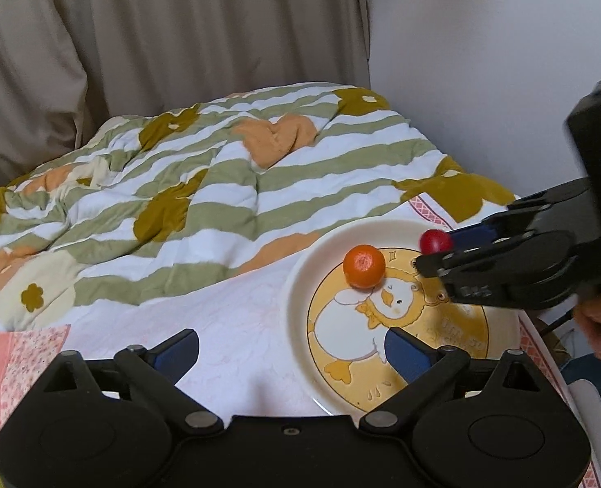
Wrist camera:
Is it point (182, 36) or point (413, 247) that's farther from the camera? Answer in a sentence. Point (182, 36) is the farther one.
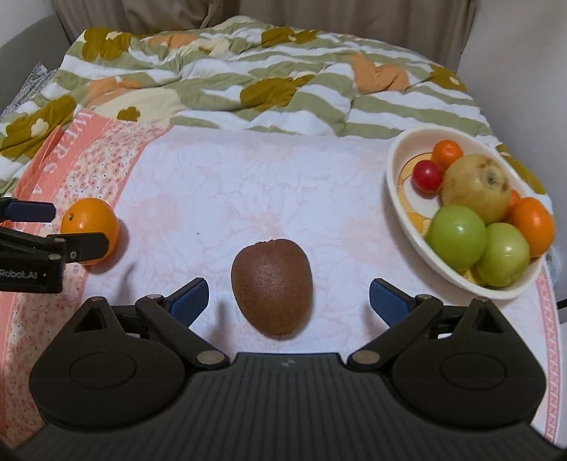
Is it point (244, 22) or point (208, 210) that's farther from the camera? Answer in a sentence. Point (244, 22) is the farther one.
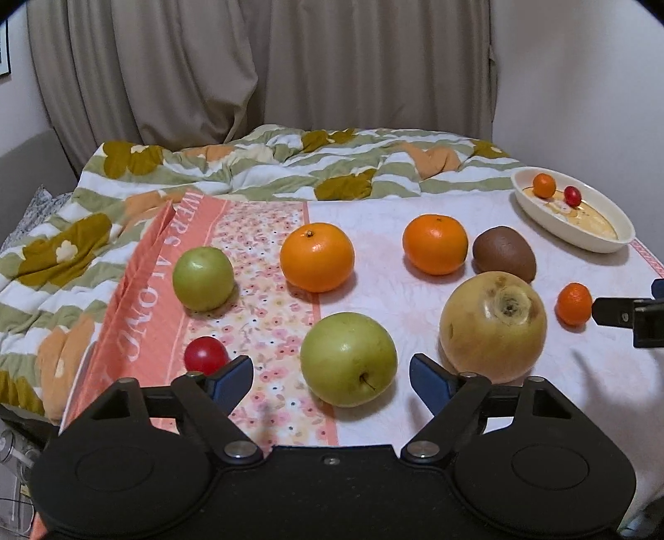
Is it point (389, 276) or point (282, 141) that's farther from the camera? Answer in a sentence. Point (282, 141) is the farther one.
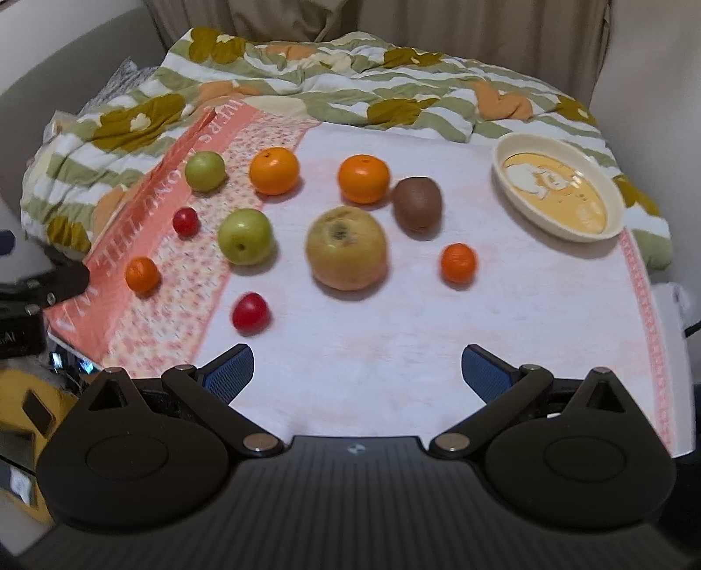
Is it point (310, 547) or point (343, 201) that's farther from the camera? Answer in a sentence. Point (343, 201) is the farther one.
